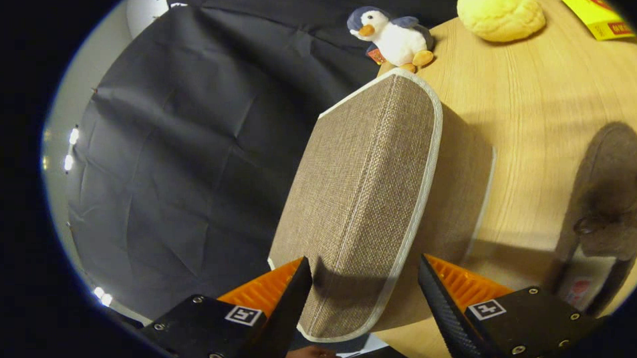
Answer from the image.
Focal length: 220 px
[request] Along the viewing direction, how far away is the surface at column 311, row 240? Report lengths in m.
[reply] 0.181
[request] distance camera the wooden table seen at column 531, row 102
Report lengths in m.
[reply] 0.164
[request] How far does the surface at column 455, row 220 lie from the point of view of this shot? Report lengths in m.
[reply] 0.179
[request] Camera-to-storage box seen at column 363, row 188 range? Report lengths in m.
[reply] 0.137
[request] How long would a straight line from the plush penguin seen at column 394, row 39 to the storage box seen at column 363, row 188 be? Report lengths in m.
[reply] 0.445
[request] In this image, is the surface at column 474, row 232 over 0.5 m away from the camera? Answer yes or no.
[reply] No.
